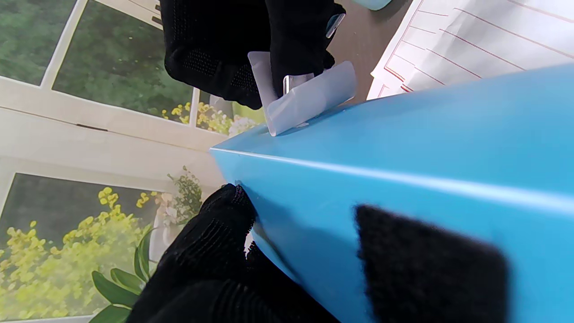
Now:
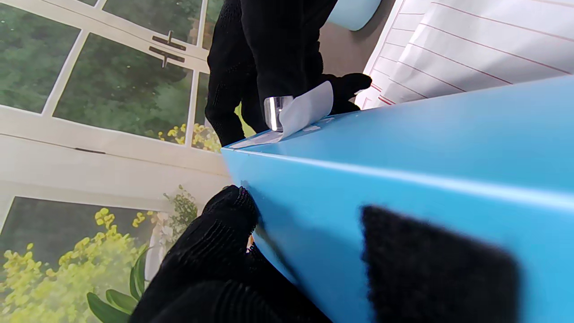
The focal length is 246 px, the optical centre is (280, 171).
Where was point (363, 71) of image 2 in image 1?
[381, 56]
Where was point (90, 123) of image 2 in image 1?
[92, 98]
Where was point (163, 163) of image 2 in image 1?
[167, 143]
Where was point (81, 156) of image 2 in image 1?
[83, 133]
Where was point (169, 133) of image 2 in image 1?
[173, 112]
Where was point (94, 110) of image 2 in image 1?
[95, 84]
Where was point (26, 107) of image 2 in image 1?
[23, 79]
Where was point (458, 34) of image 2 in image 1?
[496, 23]
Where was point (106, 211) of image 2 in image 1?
[109, 190]
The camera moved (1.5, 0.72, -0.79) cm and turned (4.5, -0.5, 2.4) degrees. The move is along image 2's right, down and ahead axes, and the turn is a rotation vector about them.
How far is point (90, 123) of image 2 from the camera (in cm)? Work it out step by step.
In image 1: (92, 98)
Lens distortion: small
Without the rotation = (92, 98) rotated by (-4.5, 0.5, -2.4) degrees = (96, 127)
Parallax in x = 96 - 90 = 6 px, too small to triangulate
Depth ≈ 40.3 cm
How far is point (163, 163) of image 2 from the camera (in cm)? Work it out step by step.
In image 1: (167, 143)
Lens distortion: small
Without the rotation = (167, 143) rotated by (-4.5, 0.5, -2.4) degrees = (169, 167)
Parallax in x = 169 - 163 = 6 px, too small to triangulate
Depth ≈ 43.8 cm
